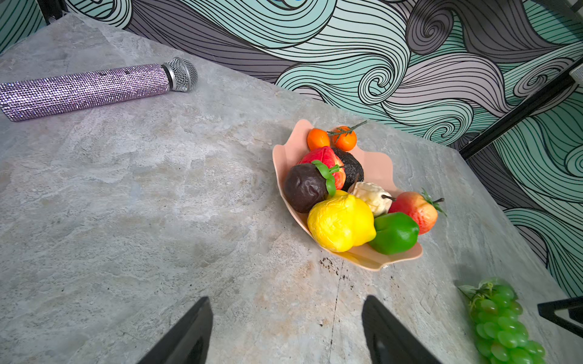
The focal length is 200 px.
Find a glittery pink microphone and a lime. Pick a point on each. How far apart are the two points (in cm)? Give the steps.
Glittery pink microphone: pixel (85, 89), depth ~ 26.6 cm
Lime: pixel (394, 232), depth ~ 25.3 cm
Gap in the image plane ~ 43.1 cm
Depth gap = 26.6 - 25.3 = 1.3 cm
Total distance = sqrt(gap in the image plane**2 + depth gap**2) = sqrt(43.1**2 + 1.3**2) = 43.1 cm
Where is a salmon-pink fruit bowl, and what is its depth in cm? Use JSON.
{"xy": [380, 164], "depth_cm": 38.7}
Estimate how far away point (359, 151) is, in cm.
39.4
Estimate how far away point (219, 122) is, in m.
0.370
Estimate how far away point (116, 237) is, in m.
0.215
